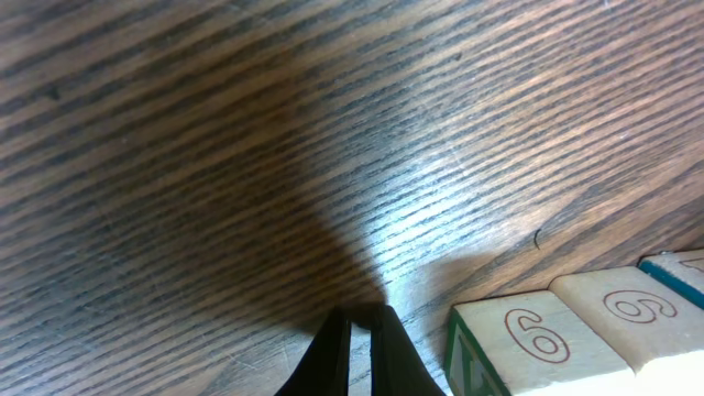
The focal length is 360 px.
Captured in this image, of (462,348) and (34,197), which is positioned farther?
(462,348)

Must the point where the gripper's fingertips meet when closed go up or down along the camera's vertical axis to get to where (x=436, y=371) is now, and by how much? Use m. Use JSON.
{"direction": "down", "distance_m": 0.020}

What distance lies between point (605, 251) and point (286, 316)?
0.305ft

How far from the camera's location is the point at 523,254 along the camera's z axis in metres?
0.10

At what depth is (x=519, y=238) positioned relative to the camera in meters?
0.10

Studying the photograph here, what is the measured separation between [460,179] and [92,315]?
90mm

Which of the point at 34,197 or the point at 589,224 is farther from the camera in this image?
the point at 589,224

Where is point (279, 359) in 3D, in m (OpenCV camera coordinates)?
(-0.020, 0.044, 0.097)

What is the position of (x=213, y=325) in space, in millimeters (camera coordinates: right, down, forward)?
(-35, 31, 88)

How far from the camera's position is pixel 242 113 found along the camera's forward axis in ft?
0.23

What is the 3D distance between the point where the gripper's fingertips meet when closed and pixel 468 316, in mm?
32

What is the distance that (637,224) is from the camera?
101 millimetres

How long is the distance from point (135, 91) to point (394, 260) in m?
0.07

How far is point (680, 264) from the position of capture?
0.340 feet

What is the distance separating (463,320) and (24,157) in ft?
0.34

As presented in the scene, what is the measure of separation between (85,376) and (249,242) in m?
0.06

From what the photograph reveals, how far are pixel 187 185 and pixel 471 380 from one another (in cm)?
8.5

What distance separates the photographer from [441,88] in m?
0.07

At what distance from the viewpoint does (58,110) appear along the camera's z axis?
6.2cm

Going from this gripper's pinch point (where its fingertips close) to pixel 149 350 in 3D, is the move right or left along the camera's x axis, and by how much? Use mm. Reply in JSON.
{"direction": "left", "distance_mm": 50}

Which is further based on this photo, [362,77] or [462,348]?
[462,348]

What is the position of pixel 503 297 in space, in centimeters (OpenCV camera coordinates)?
(4.3, 2.8, 10.3)

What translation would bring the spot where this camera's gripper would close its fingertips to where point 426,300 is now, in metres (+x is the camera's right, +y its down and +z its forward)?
(0.021, -0.006, 0.003)

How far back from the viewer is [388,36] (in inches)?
2.67

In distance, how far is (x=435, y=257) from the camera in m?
0.09
